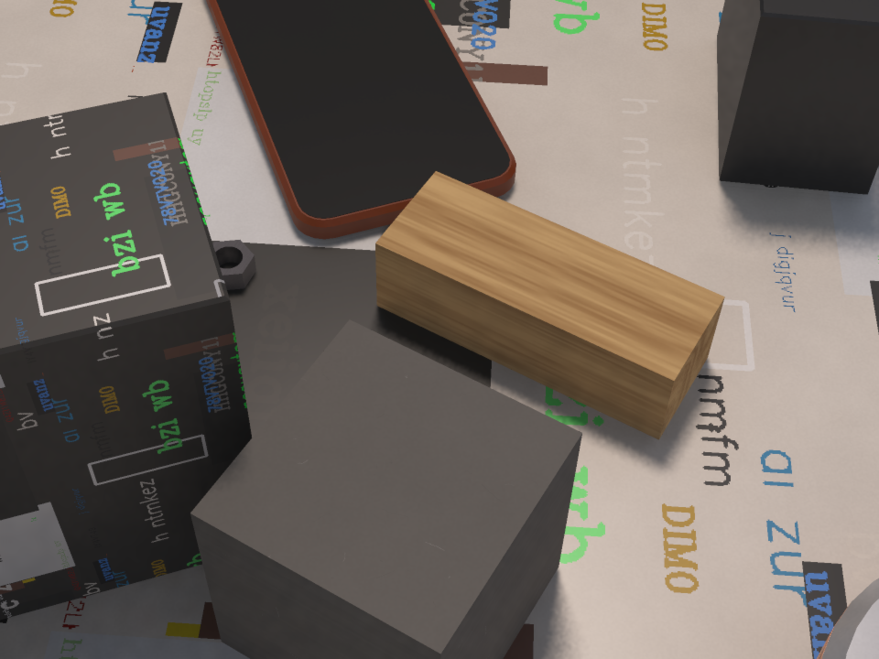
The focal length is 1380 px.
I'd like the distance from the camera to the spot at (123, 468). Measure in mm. The photo places the spot at (123, 468) at a depth of 293 millimetres.
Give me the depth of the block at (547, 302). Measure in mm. From the viewpoint of this photo, the block at (547, 302) is 354 millimetres away.
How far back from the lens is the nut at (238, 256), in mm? The camera depth at the nut at (238, 256) is 392 millimetres.
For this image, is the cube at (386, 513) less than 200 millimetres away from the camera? no
